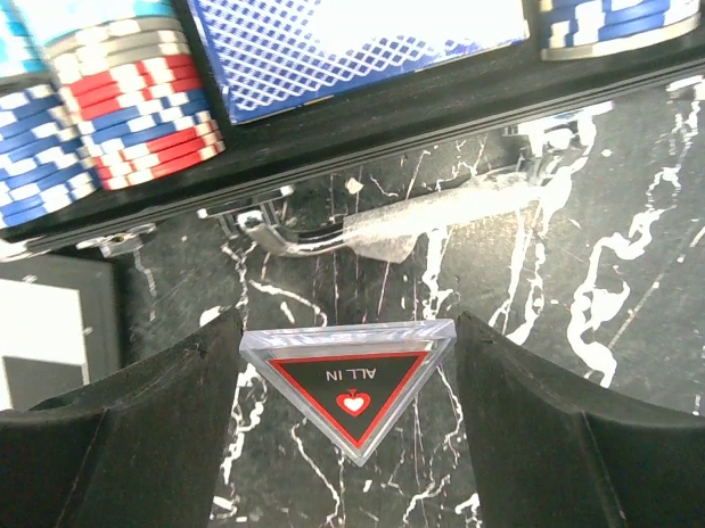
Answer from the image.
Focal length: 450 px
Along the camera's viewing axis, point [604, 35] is 117 millimeters out.
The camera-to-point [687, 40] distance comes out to 120 millimeters.
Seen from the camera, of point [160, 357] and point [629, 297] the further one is point [629, 297].
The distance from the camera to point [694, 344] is 205 millimeters.
